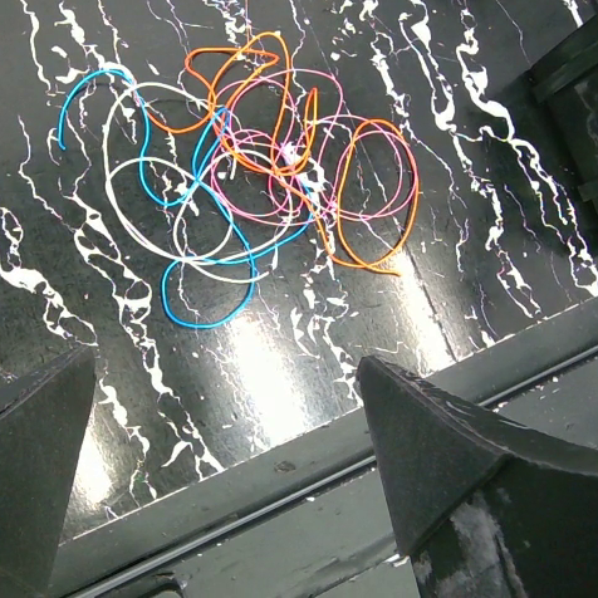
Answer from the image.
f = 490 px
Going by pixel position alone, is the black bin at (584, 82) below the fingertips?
No.
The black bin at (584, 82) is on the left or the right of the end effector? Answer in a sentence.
Relative to the end effector, the black bin at (584, 82) falls on the right.
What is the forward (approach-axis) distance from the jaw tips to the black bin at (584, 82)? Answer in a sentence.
Depth-wise, along the approach, the black bin at (584, 82) lies in front of the fingers by 28.0 cm.
